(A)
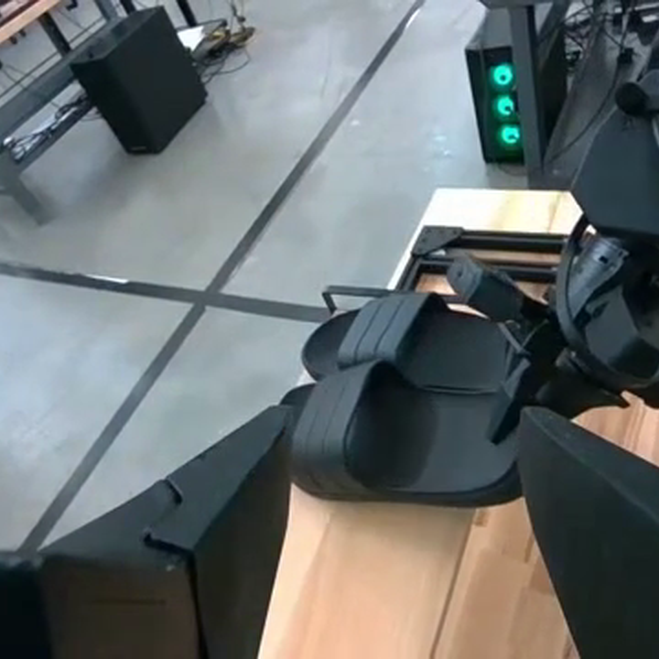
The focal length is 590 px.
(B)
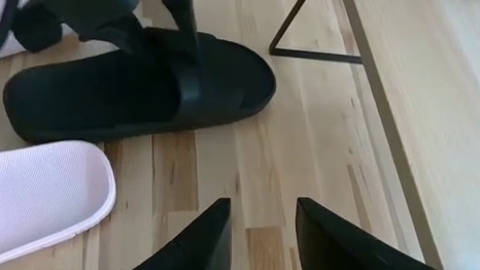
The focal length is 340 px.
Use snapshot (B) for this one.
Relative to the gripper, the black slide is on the left.
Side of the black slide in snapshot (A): right.
